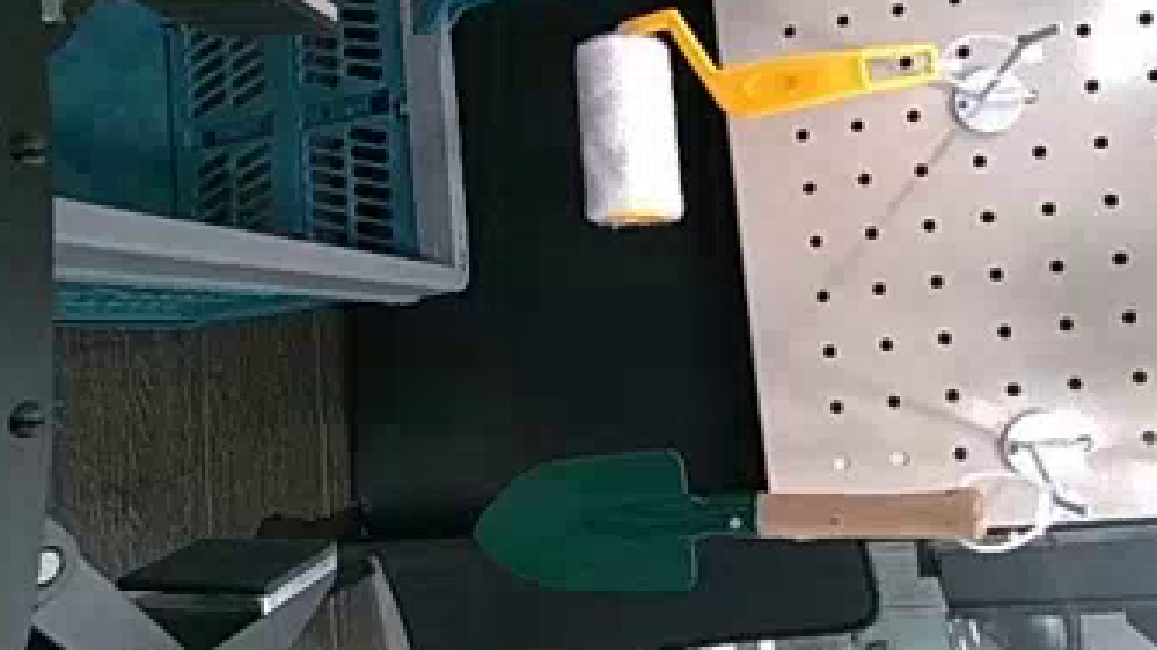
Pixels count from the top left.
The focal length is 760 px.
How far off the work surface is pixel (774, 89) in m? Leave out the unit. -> 0.102
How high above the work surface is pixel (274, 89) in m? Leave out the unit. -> 0.117
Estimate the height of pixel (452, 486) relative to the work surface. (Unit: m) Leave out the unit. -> 0.000
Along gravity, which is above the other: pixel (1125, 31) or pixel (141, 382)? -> pixel (141, 382)
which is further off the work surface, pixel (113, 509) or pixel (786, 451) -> pixel (113, 509)
